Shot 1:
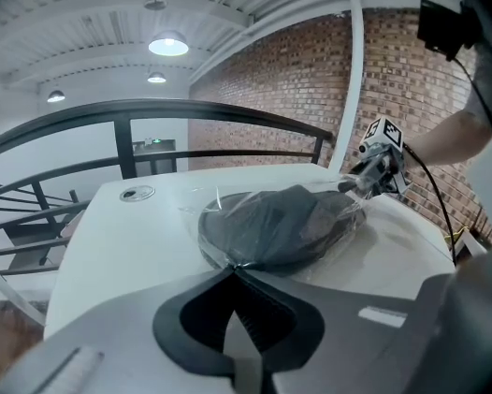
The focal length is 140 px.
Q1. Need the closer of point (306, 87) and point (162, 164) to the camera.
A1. point (306, 87)

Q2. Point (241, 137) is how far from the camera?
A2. 242cm

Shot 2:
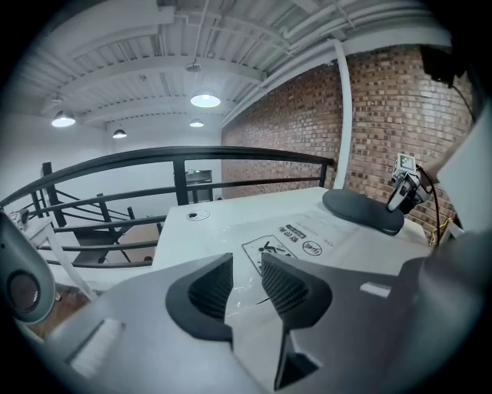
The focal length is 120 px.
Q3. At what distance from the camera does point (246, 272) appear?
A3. 15cm

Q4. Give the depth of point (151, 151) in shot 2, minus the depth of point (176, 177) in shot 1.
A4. 17cm

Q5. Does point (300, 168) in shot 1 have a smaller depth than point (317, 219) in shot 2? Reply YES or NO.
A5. NO

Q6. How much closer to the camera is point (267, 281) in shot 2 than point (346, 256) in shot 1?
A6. 7cm

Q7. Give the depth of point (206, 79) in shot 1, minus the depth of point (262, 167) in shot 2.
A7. 55cm

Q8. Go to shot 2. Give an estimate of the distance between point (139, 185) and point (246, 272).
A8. 586cm

